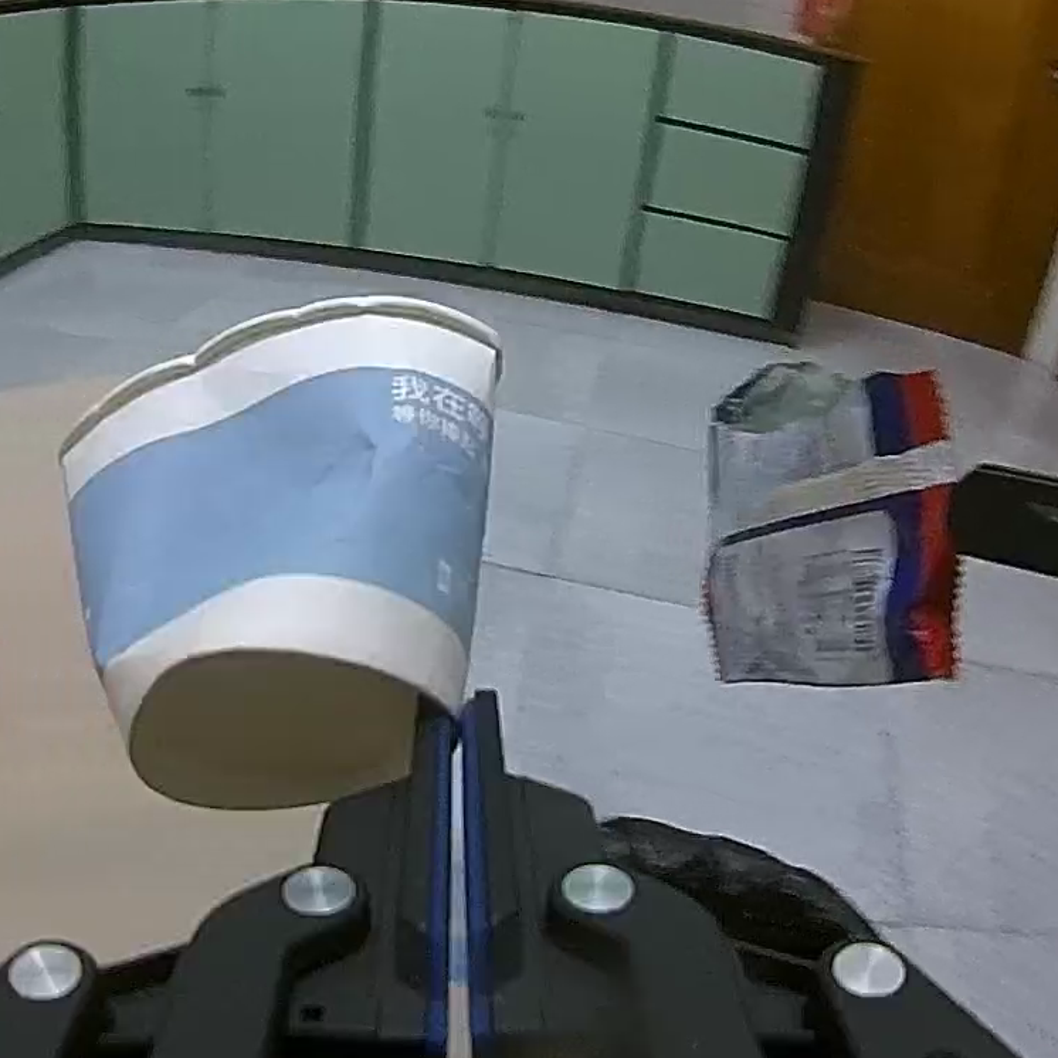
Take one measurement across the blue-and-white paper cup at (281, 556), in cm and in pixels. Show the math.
Physical size ≈ 6.3 cm
Edges: (78, 582), (482, 531)
Size in pixels = √((482 − 78)² + (582 − 531)²) = 407 px
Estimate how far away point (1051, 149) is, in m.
2.085
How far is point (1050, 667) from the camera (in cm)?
112.5
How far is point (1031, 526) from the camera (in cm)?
15.5
